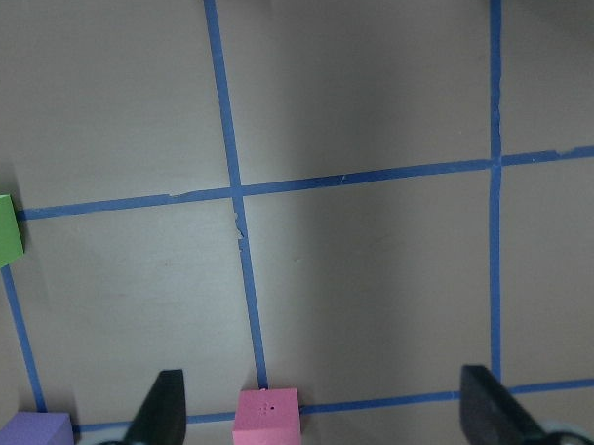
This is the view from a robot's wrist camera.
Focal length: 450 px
Q1. How far must the end effector move forward until its tips are level with the pink cube located at column 267, row 413?
A1. About 27.0 cm along the axis.

Q2. How much should the hand move in the plane at right angles to the fingers to point right at the pink cube located at column 267, row 413?
A2. 2.9 cm left and 16.9 cm down in the gripper frame.

